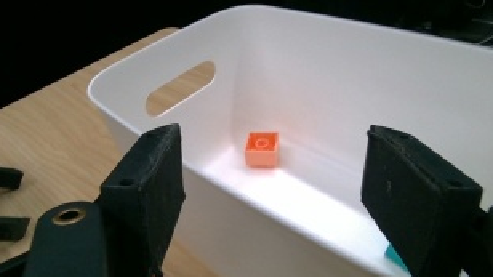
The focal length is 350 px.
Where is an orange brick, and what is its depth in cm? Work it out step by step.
Location: (263, 148)
Opposite edges: (261, 132), (261, 167)
Size in the image = 167 - 132 = 35 px
Real size ~ 3.7 cm
Depth = focal length * real size / size in the image = 350 * 3.7 / 35 = 37.0 cm
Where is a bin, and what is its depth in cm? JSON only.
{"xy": [324, 36], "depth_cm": 29.0}
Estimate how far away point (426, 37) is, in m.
0.238
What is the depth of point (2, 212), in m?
0.366
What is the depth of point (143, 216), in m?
0.071
